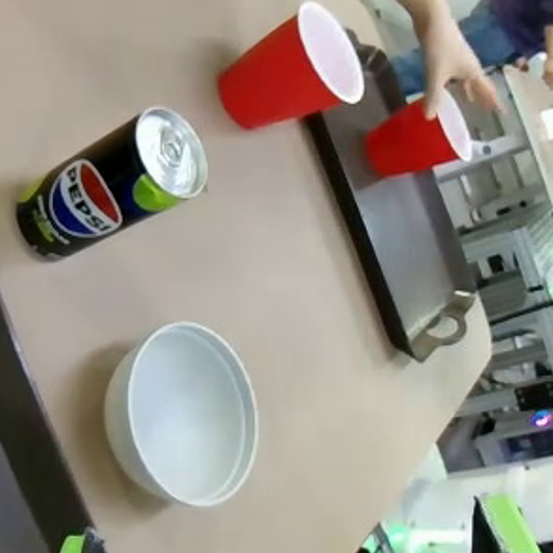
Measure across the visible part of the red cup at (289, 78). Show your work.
Actual size: about 8.2 cm
Endpoints: (276, 28), (300, 115)
Size in the image = sqrt((300 - 276)^2 + (115 - 28)^2) = 90 px
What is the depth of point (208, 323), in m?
0.53
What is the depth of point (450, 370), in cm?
90.9
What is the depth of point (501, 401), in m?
2.66
